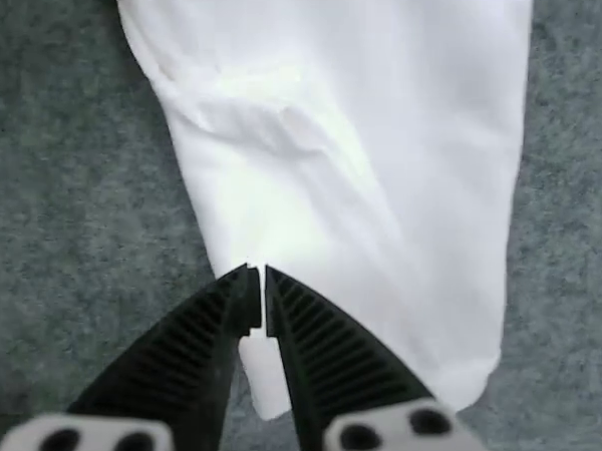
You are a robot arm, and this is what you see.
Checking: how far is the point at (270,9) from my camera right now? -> Somewhere near 151 mm.
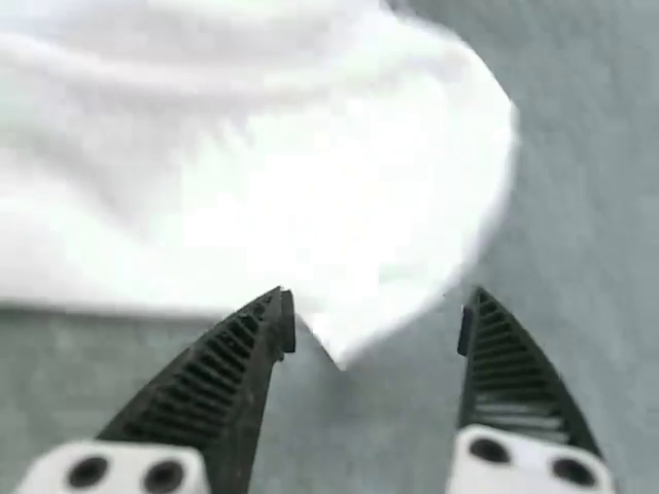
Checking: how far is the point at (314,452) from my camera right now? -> Somewhere near 190 mm.
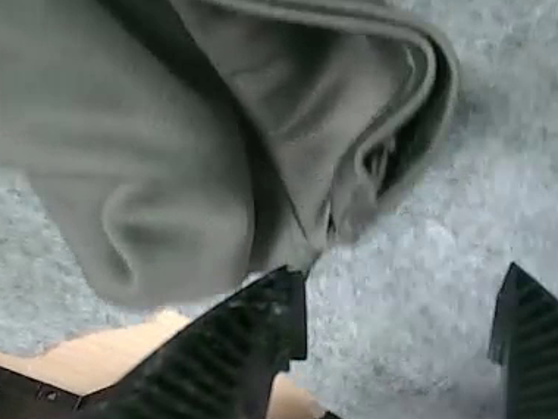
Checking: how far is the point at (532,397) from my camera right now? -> Somewhere near 94 mm.
